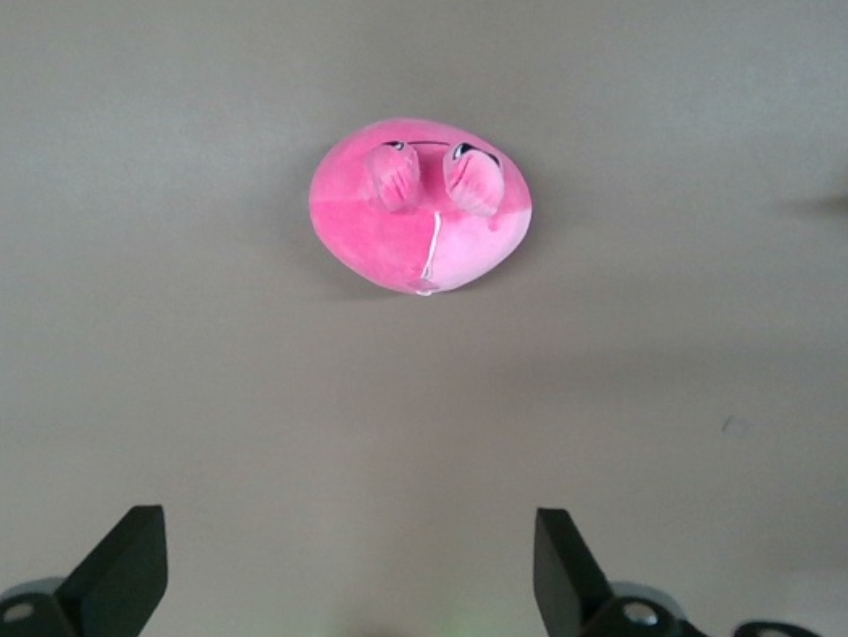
Prompt: Planning a pinch grasp: is the pink toy narrower than the 7.8 cm finger gap? Return a boolean.
Response: false

